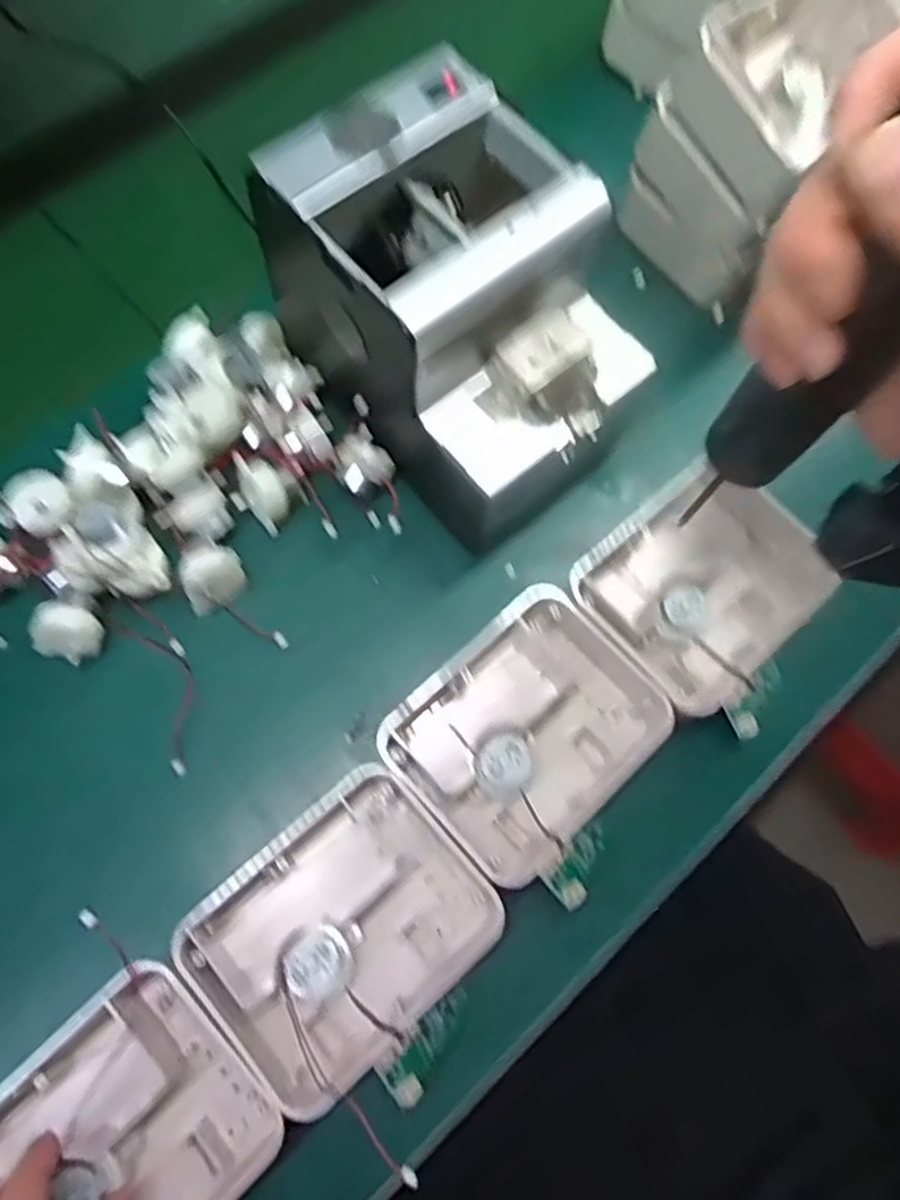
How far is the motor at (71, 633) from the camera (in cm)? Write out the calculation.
Edges: (28, 633), (106, 633)
Real size ≈ 4.1 cm
Size in the image = 106 - 28 = 78 px
Focal length ≈ 760 px
Depth = focal length · real size / size in the image = 760 · 4.1 / 78 = 39.9 cm
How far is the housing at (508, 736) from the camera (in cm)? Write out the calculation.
Edges: (440, 821), (623, 651)
Real size ≈ 13.1 cm
Size in the image = √((623 - 440)² + (821 - 651)²) = 250 px
Depth = focal length · real size / size in the image = 760 · 13.1 / 250 = 39.8 cm
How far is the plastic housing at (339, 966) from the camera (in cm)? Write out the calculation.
Edges: (230, 1036), (456, 844)
Real size ≈ 14.1 cm
Size in the image = √((456 - 230)² + (1036 - 844)²) = 297 px
Depth = focal length · real size / size in the image = 760 · 14.1 / 297 = 36.1 cm
